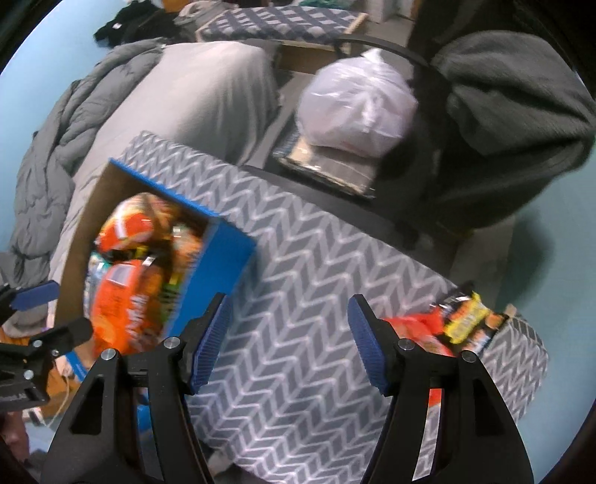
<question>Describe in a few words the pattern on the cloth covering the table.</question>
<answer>White zigzag chevrons on grey</answer>
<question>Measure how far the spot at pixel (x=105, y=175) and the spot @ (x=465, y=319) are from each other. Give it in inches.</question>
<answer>19.0 inches</answer>
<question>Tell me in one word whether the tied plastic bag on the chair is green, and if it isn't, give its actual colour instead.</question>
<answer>White</answer>
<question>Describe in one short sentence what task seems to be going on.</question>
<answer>A robot or hand-held gripper seems to be moving snack packets between the table and a box.</answer>
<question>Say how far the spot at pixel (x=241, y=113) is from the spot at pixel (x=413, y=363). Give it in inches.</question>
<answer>42.8 inches</answer>
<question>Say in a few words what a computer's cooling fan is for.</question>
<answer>Keeping its components from overheating</answer>
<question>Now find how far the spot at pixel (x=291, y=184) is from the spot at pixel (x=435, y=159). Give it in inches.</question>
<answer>15.7 inches</answer>
